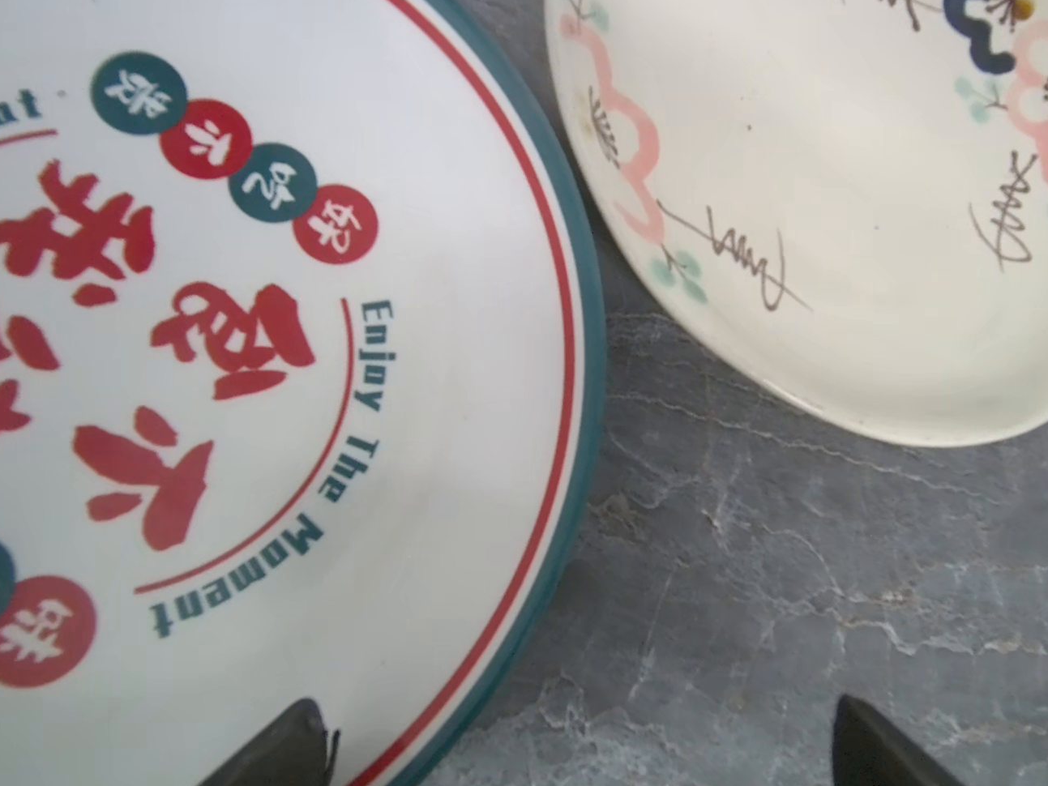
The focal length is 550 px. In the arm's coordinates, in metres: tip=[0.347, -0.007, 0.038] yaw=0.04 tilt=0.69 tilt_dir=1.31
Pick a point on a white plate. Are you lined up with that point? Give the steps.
White plate: pixel (855, 106)
Where the gripper would land if lowered straight down: (542, 674)
Offset right in the image ≈ 0.096 m
Offset up in the image ≈ 0.150 m
Image right, in the arm's axes = (cos(yaw), sin(yaw)) = (cos(0.04), sin(0.04)) = (0.999, 0.040)
Image up, in the arm's axes = (-sin(yaw), cos(yaw)) = (-0.040, 0.999)
Move = offset right · image right + offset up · image up = 0.096 · (0.999, 0.040) + 0.150 · (-0.040, 0.999) = (0.090, 0.154) m
Goal = tip + move = (0.347, -0.007) + (0.090, 0.154) = (0.437, 0.147) m
Length of the move = √(0.090² + 0.154²) = 0.178 m
Lined up (within 0.02 m)? 0.178 ≥ 0.02, so no
